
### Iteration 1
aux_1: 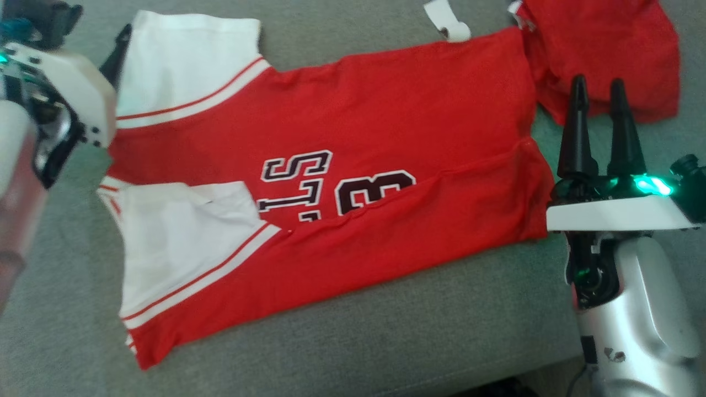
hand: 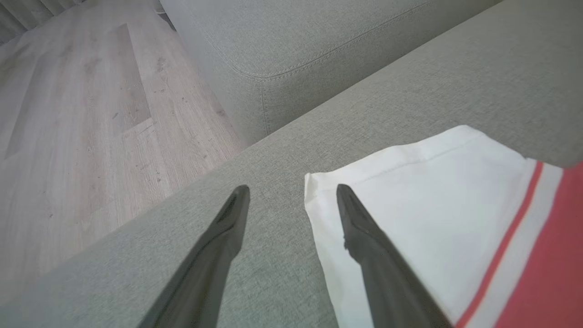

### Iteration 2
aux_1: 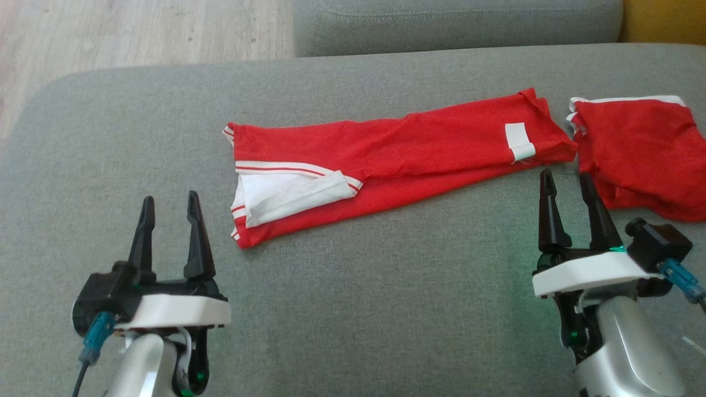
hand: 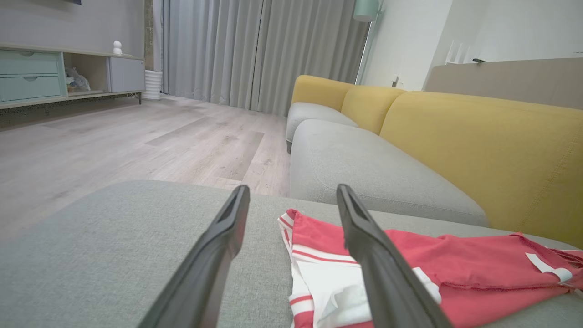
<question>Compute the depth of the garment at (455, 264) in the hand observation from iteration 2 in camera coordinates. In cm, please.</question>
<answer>Approximately 26.5 cm.</answer>
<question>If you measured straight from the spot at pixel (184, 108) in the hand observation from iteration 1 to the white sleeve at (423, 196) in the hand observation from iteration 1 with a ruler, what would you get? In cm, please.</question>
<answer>roughly 90.8 cm</answer>
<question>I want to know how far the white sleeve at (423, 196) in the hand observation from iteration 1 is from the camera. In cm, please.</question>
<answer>Its depth is about 14.1 cm.</answer>
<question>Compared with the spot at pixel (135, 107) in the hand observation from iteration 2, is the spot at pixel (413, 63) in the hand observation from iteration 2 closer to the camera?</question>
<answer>Yes.</answer>
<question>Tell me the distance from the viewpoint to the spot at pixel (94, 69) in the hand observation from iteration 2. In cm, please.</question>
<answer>About 191.8 cm.</answer>
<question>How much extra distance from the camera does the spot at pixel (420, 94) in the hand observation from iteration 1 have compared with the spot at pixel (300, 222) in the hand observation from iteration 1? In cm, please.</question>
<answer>Looks like 4.4 cm.</answer>
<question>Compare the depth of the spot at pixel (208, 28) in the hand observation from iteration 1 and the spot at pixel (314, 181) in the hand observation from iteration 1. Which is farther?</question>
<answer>Farther: the spot at pixel (208, 28) in the hand observation from iteration 1</answer>
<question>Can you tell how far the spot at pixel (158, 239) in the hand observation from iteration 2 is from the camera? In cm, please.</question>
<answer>It's roughly 26.0 cm from the lens.</answer>
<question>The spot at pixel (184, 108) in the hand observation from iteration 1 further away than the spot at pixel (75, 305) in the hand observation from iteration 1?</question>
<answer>Yes.</answer>
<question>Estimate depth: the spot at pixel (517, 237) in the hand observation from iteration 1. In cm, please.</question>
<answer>I'd estimate 11.8 cm.</answer>
